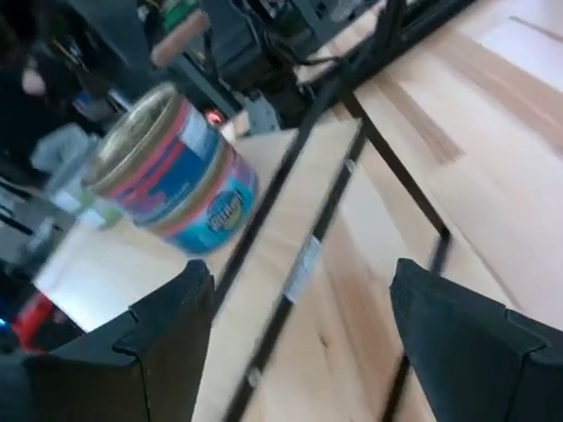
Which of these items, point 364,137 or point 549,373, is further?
point 364,137

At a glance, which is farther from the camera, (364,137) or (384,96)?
(384,96)

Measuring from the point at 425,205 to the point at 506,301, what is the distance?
0.285 ft

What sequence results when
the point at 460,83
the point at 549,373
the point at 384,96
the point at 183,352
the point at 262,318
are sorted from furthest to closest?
the point at 384,96
the point at 460,83
the point at 262,318
the point at 183,352
the point at 549,373

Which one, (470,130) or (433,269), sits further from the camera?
(470,130)

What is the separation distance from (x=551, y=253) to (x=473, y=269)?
51 millimetres

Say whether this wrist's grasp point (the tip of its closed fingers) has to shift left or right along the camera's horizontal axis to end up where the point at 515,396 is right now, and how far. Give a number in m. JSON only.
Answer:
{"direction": "right", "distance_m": 0.032}

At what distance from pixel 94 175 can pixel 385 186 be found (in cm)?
27.9

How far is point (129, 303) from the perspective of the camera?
0.286 m

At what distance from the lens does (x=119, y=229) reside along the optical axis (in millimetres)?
388

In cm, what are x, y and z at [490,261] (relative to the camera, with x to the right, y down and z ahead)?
(15.7, 3.8, 29.0)

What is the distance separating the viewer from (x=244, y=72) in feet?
1.620

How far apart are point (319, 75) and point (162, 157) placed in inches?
16.48

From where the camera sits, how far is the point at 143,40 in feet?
0.774

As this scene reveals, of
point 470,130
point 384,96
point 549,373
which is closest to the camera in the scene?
point 549,373

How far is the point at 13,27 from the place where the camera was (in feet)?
0.836

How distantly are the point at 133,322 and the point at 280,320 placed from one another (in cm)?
13.4

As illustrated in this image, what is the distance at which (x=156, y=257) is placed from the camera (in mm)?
302

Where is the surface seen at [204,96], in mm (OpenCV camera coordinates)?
(-418, -618, 2041)

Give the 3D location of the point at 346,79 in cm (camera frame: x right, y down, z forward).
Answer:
(8.8, -18.1, 52.5)

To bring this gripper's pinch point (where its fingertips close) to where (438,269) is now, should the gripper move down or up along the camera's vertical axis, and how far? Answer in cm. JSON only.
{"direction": "down", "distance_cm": 2.7}

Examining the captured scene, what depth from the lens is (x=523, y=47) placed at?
393 mm

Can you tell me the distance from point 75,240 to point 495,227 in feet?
1.468

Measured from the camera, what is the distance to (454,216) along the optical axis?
0.331 m

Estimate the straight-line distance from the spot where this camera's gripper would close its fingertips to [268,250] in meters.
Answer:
0.112

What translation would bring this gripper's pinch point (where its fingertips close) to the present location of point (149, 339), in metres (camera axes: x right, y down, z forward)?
(-0.028, 0.001, -0.048)

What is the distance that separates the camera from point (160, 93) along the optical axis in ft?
0.814
